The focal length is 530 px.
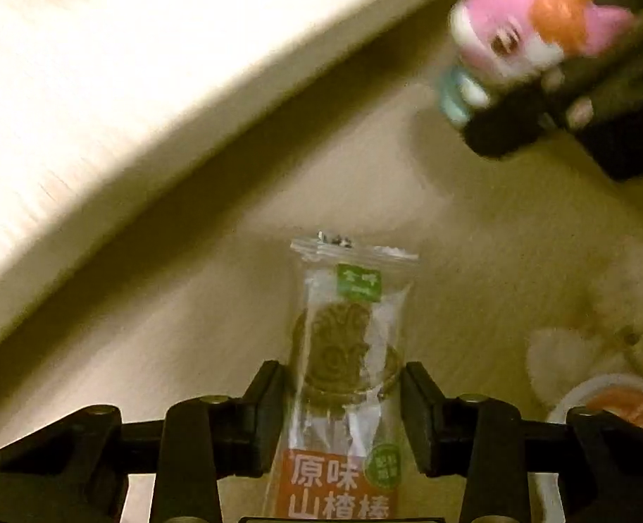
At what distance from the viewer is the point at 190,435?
0.281 feet

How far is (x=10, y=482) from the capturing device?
6.4 centimetres

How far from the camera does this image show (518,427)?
87 millimetres

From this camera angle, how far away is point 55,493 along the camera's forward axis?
63 millimetres

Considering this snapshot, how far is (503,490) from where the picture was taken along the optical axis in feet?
0.225

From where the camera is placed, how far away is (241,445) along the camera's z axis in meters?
0.094

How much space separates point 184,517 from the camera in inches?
2.49

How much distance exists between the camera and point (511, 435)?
0.278ft

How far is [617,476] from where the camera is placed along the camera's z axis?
0.066 metres
